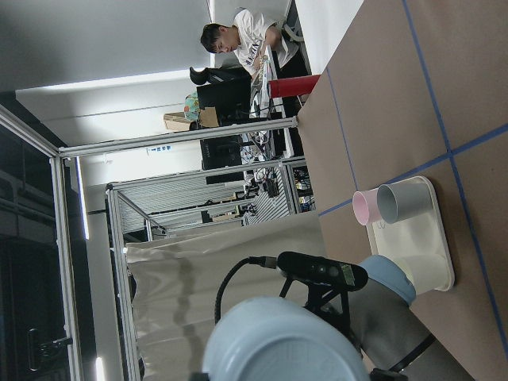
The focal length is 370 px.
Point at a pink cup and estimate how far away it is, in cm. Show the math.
Pixel: (366, 209)
Edges: (364, 191), (368, 223)
Span in pixels = sqrt((368 - 364)**2 + (223 - 191)**2) = 32 px
True span ~ 6.8 cm
Distance = focal length * true span / span in pixels = 370 * 6.8 / 32 = 78.6 cm
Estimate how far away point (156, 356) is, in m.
1.802
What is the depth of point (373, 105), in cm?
85.5
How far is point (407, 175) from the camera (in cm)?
75.9
